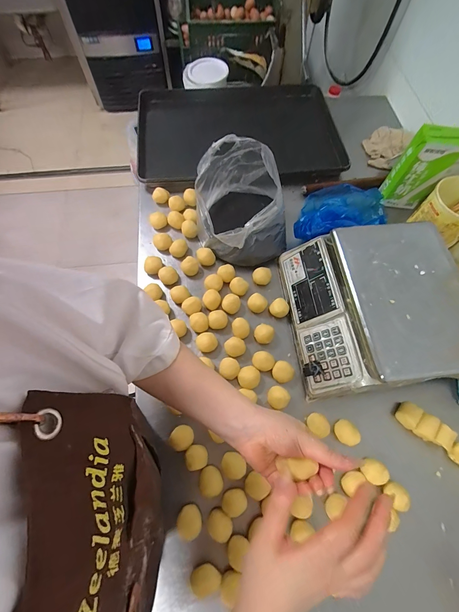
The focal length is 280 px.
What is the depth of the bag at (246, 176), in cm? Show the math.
Edges: (234, 134), (245, 267)
Physical span: about 30.1 cm
Span in the image = sqrt((245 - 234)^2 + (267 - 134)^2) = 133 px
Distance from the camera = focal length * physical span / span in the image = 280 * 30.1 / 133 = 63.4 cm
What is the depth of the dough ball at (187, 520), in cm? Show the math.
Edges: (190, 503), (189, 541)
Physical span: about 6.5 cm
Span in the image = sqrt((190 - 189)^2 + (541 - 503)^2) = 38 px
Distance from the camera = focal length * physical span / span in the image = 280 * 6.5 / 38 = 47.9 cm
